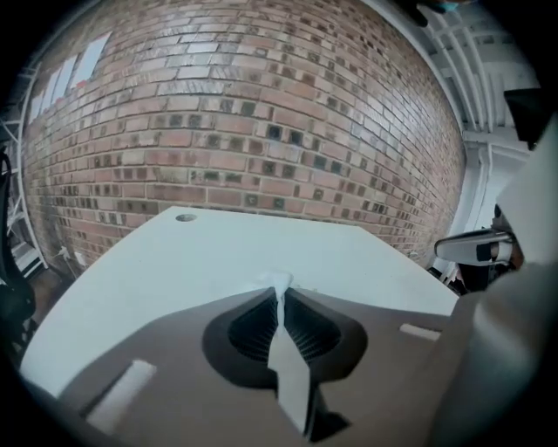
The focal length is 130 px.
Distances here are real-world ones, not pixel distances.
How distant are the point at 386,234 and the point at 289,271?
847 millimetres

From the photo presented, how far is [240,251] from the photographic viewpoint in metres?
0.247

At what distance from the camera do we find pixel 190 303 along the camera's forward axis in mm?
124

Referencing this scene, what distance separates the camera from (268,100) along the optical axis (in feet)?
1.099

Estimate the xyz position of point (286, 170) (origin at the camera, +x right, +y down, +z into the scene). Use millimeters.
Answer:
(28, -184, 440)

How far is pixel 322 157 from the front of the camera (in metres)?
0.447

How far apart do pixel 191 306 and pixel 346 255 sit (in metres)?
0.329

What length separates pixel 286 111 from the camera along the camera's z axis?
1.181ft

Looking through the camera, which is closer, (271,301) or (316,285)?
(271,301)

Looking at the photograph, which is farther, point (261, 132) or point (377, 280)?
point (261, 132)

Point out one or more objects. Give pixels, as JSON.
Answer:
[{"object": "small white crumpled tissue", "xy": [281, 281]}]

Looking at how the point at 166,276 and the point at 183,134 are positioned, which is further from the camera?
the point at 183,134

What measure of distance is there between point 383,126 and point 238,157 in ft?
2.221

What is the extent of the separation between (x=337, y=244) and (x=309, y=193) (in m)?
0.230

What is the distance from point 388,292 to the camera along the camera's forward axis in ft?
0.616

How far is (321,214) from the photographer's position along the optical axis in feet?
1.768

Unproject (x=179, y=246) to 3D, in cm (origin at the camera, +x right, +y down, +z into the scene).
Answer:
(-18.7, 4.4, 21.2)

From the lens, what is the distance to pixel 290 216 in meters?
0.511
